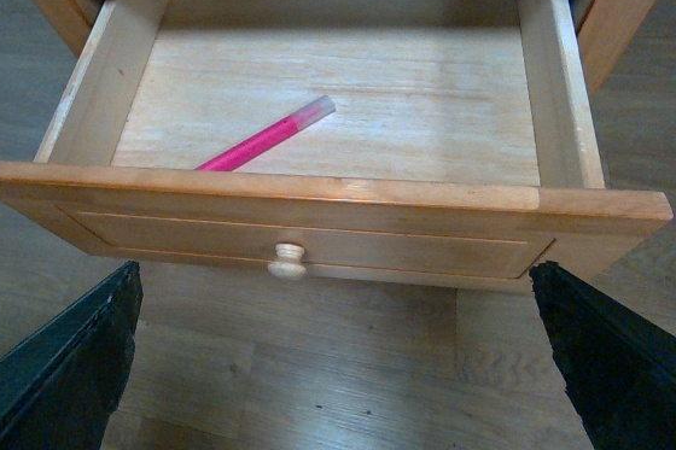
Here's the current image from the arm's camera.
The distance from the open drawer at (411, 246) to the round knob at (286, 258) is 3 inches.
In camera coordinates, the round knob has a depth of 12 inches.
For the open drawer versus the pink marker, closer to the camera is the open drawer.
